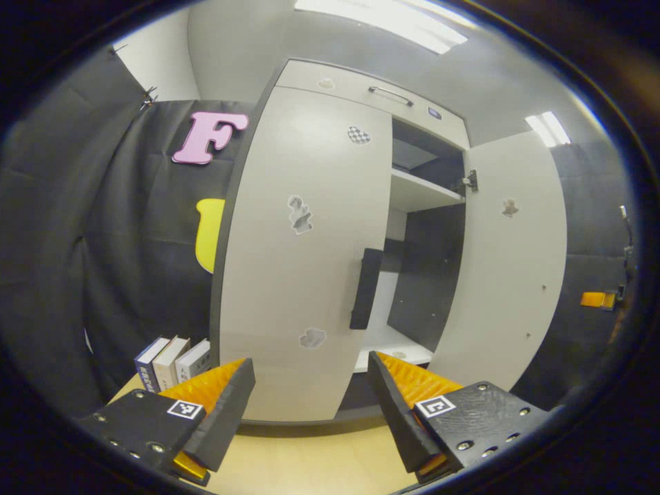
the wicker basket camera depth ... not visible
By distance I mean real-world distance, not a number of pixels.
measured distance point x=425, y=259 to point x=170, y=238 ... 91.5 cm
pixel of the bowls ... not in this picture
